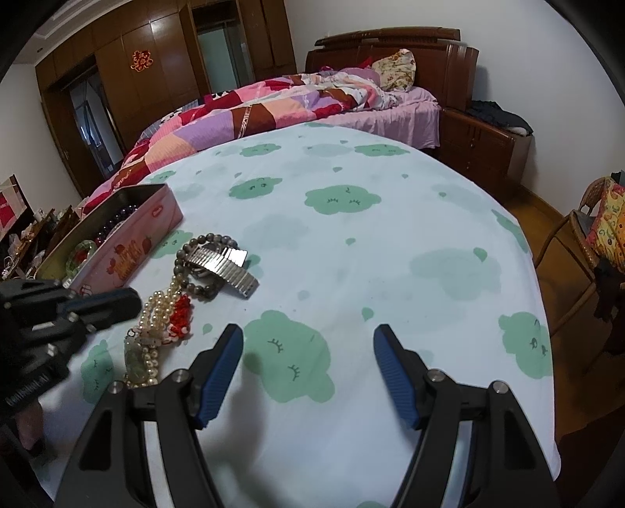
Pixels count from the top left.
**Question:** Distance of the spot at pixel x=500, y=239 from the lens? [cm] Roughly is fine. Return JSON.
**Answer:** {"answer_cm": 14}

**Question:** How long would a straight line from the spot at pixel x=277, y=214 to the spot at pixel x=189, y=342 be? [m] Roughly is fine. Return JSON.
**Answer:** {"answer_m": 0.14}

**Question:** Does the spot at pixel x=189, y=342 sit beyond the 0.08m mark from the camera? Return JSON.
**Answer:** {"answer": true}

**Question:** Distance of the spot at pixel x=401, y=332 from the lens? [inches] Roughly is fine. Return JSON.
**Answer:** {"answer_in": 5}

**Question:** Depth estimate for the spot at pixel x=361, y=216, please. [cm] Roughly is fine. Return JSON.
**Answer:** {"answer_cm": 19}

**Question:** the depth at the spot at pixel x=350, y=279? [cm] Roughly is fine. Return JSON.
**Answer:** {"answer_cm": 15}

